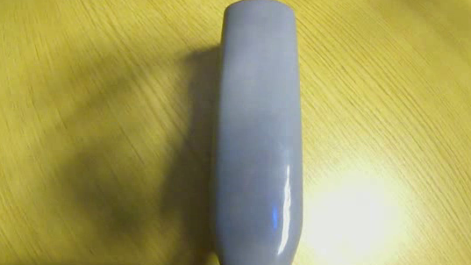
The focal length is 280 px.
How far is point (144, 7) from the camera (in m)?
0.176
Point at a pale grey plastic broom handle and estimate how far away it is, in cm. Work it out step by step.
Pixel: (258, 152)
Opposite edges: (216, 228), (301, 228)
Span in the image = 301 - 216 = 85 px
Real span ~ 3.1 cm
Depth = focal length * real span / span in the image = 280 * 3.1 / 85 = 10.2 cm
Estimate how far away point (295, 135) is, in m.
0.107
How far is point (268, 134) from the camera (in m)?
0.101
